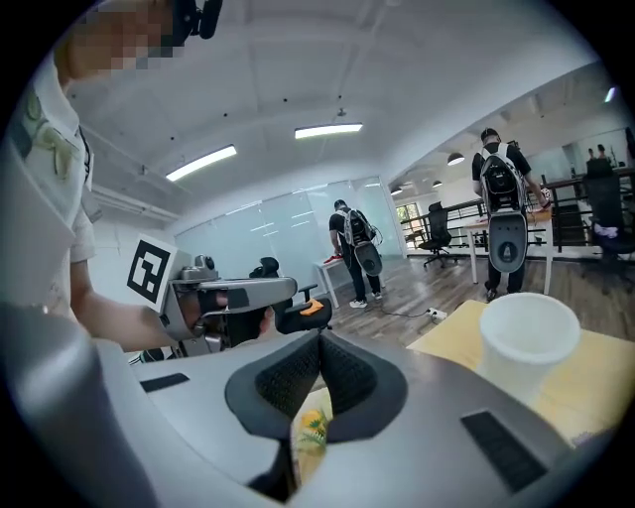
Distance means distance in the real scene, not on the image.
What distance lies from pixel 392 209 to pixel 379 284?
102.77 inches

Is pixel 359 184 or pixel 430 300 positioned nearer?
pixel 430 300

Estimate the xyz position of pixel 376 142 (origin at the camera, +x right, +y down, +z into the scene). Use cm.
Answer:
(160.7, -330.1, 360.8)

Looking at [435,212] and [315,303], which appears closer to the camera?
[315,303]

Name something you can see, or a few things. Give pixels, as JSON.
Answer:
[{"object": "table", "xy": [595, 382]}]

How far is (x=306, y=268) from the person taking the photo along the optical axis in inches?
138.26

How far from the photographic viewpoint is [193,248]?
9.722 ft

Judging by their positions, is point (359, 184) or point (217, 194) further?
point (359, 184)

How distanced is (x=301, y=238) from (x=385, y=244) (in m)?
2.27

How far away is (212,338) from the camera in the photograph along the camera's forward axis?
0.14 m

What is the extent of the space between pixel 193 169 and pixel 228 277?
2.35 metres

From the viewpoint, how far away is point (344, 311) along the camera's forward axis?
2344 millimetres

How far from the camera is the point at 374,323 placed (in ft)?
5.71

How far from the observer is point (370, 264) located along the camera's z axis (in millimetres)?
2027

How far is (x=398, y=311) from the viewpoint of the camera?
1793 millimetres

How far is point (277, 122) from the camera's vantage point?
2445 millimetres

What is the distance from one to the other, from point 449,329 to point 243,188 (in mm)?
4067

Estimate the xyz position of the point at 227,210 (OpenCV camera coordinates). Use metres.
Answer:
(-2.194, -1.068, 3.135)
